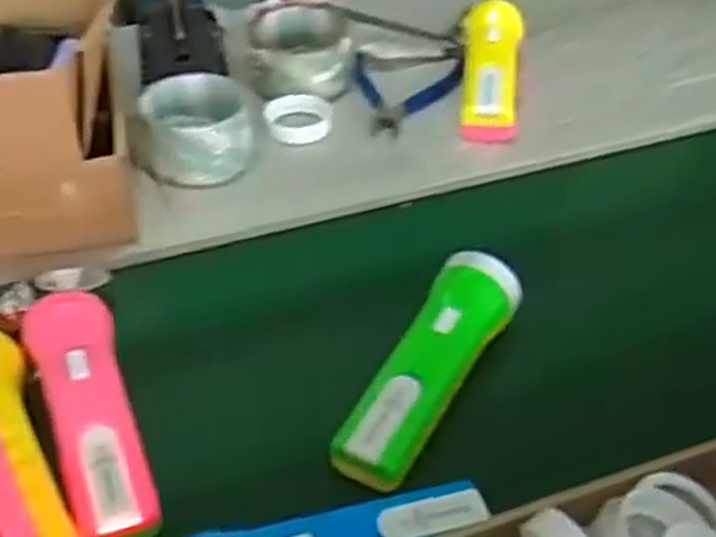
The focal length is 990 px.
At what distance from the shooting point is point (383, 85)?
2.815 ft

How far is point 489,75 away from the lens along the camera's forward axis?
81.2cm

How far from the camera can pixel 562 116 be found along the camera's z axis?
2.730 ft

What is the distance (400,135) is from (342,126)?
1.90 inches

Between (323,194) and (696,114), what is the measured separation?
0.330 metres

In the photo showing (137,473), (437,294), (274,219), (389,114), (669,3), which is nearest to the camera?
(137,473)

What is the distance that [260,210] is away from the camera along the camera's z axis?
73.9 cm

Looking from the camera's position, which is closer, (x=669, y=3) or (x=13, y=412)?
(x=13, y=412)

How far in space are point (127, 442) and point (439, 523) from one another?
0.174m

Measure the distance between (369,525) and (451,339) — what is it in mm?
135

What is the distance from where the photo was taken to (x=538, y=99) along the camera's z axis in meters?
0.855

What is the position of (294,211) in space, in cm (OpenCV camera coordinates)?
(-4.6, -4.2, 73.4)

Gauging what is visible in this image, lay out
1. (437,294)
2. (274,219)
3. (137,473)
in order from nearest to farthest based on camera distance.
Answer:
(137,473) → (437,294) → (274,219)

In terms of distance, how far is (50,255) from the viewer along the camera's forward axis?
2.288ft

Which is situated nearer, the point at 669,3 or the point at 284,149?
the point at 284,149

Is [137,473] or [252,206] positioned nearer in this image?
[137,473]

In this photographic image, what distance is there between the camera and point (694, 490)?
492 mm

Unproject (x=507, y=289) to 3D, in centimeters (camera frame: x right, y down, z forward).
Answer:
(9.3, 1.3, 61.6)

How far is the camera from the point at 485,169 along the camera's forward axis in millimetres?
786

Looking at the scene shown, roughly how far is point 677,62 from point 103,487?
63.6 centimetres

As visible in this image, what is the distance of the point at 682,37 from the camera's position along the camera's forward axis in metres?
0.922

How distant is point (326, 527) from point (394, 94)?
0.449 meters

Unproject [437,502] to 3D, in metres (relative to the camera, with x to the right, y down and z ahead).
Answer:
(0.040, 0.119, 0.504)
